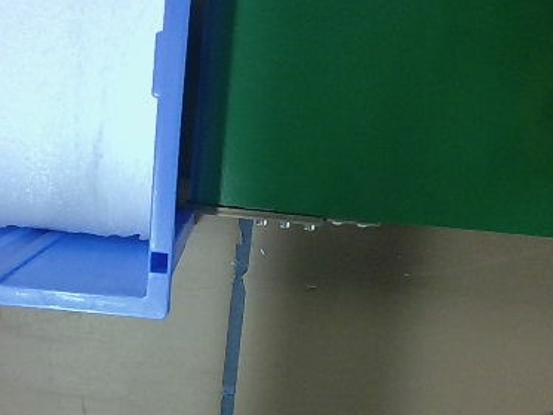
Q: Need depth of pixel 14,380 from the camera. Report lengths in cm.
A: ~48.4 cm
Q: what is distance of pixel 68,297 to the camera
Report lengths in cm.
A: ~33.5 cm
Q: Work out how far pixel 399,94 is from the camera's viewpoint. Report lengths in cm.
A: ~39.4 cm
